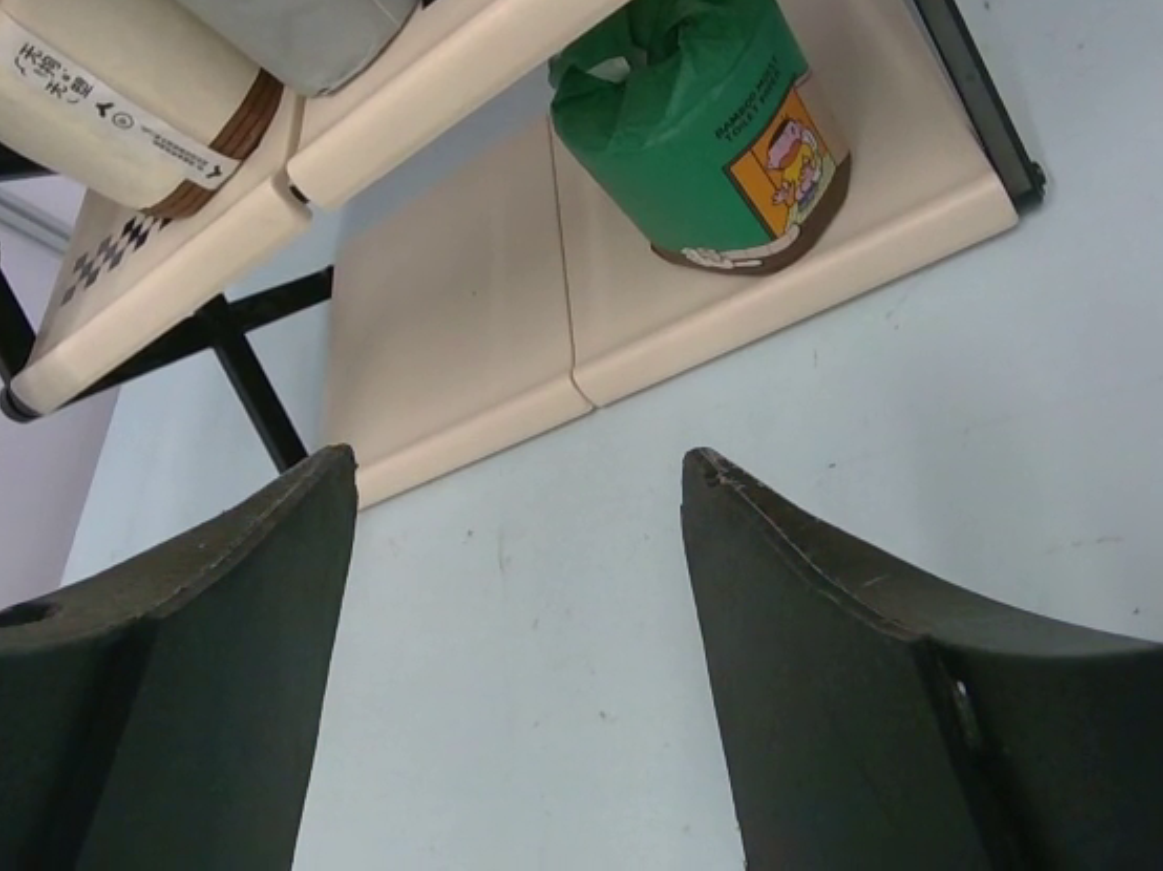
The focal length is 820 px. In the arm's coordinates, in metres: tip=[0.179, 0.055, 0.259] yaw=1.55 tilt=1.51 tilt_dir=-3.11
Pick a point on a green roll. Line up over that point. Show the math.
Green roll: at (691, 110)
Going straight down, the gripper lands at: (938, 703)
Offset right in the image ≈ 0.003 m
Offset up in the image ≈ 0.202 m
Image right, in the arm's axes = (cos(yaw), sin(yaw)) = (cos(1.55), sin(1.55)) = (0.021, 1.000)
Image up, in the arm's axes = (-sin(yaw), cos(yaw)) = (-1.000, 0.021)
Move = offset right * image right + offset up * image up = 0.003 * (0.021, 1.000) + 0.202 * (-1.000, 0.021) = (-0.202, 0.007) m
Target = tip + move = (0.179, 0.055) + (-0.202, 0.007) = (-0.023, 0.062) m
Distance to move = sqrt((-0.202)^2 + 0.007^2) = 0.202 m
Lined up to begin with (within 0.02 m)? 0.202 >= 0.02, so no
